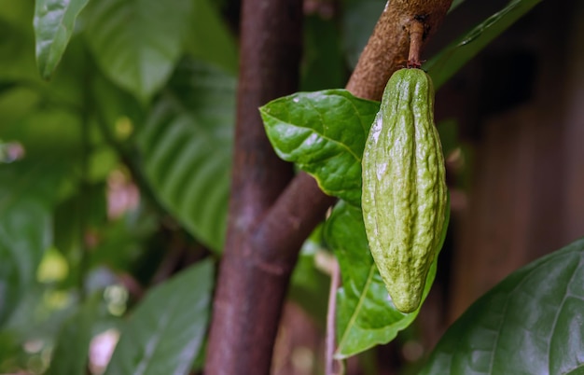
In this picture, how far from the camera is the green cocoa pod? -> 51.2 cm
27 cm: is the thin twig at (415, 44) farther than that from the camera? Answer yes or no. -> Yes
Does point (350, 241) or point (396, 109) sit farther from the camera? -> Point (350, 241)
